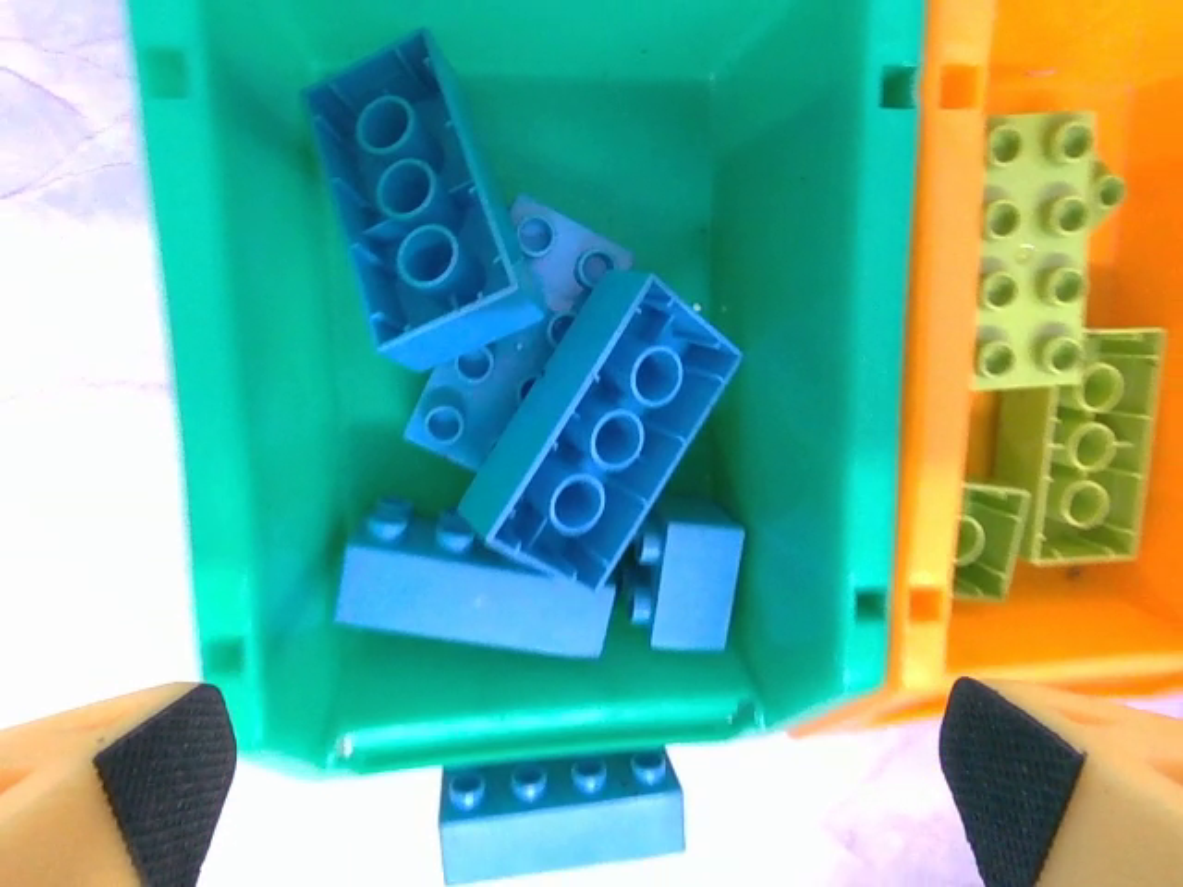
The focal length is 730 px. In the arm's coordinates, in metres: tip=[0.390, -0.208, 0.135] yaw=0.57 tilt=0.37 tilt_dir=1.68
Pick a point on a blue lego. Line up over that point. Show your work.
Blue lego: pixel (557, 814)
Where the gripper would land: (535, 575)
Gap right in the picture ≈ 0.007 m
Gap up in the picture ≈ -0.070 m
Picture right, in the arm's axes = (cos(yaw), sin(yaw)) = (cos(0.57), sin(0.57)) = (0.842, 0.540)
Picture up, in the arm's axes = (-sin(yaw), cos(yaw)) = (-0.540, 0.842)
Move = gap right × picture right + gap up × picture up = 0.007 × (0.842, 0.540) + (-0.070) × (-0.540, 0.842) = (0.044, -0.055) m
New position = tip + move = (0.390, -0.208) + (0.044, -0.055) = (0.434, -0.263) m
Distance to move = √(0.044² + (-0.055)²) = 0.070 m
Lined up before the move (within 0.02 m)? 0.070 ≥ 0.02, so no
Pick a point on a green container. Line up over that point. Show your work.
Green container: pixel (732, 137)
Where the gripper would land: (535, 575)
Gap right in the picture ≈ 0.052 m
Gap up in the picture ≈ 0.098 m
Picture right, in the arm's axes = (cos(yaw), sin(yaw)) = (cos(0.57), sin(0.57)) = (0.842, 0.540)
Picture up, in the arm's axes = (-sin(yaw), cos(yaw)) = (-0.540, 0.842)
Move = gap right × picture right + gap up × picture up = 0.052 × (0.842, 0.540) + 0.098 × (-0.540, 0.842) = (-0.009, 0.111) m
New position = tip + move = (0.390, -0.208) + (-0.009, 0.111) = (0.381, -0.097) m
Distance to move = √((-0.009)² + 0.111²) = 0.111 m
Lined up before the move (within 0.02 m)? 0.111 ≥ 0.02, so no
